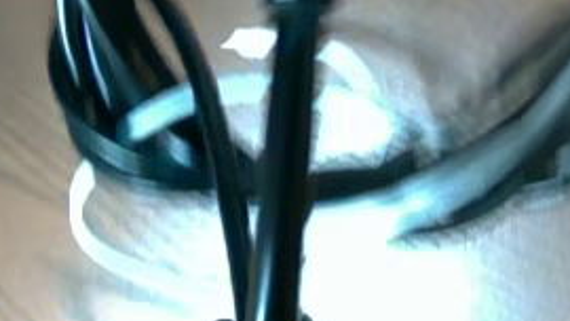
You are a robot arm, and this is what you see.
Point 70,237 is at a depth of 33.9 cm.
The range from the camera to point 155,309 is 32.6 cm.
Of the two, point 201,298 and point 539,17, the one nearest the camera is point 539,17.
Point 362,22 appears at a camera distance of 25.6 cm.
